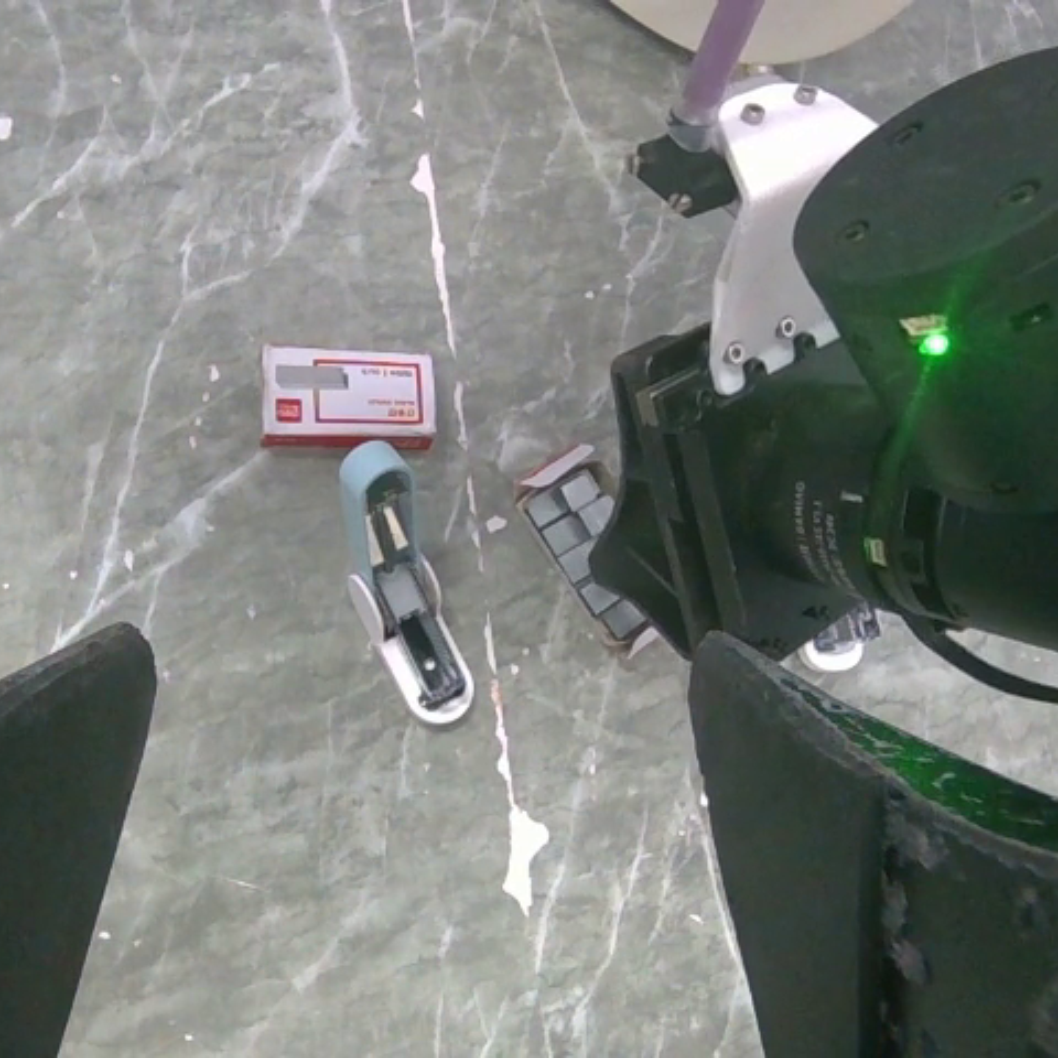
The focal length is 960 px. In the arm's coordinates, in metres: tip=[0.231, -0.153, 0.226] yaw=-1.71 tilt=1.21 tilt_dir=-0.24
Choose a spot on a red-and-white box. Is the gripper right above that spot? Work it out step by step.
Red-and-white box: pixel (347, 397)
Where the gripper would land: (274, 756)
Offset right in the picture ≈ 0.016 m
Offset up in the picture ≈ 0.138 m
Picture right, in the arm's axes = (cos(yaw), sin(yaw)) = (cos(-1.71), sin(-1.71)) = (-0.139, -0.990)
Picture up, in the arm's axes = (-sin(yaw), cos(yaw)) = (0.990, -0.139)
Move = offset right × picture right + offset up × picture up = 0.016 × (-0.139, -0.990) + 0.138 × (0.990, -0.139) = (0.134, -0.035) m
Target = tip + move = (0.231, -0.153) + (0.134, -0.035) = (0.365, -0.188) m
Distance to move = √(0.134² + (-0.035)²) = 0.138 m
Lined up (within 0.02 m)? 0.138 ≥ 0.02, so no
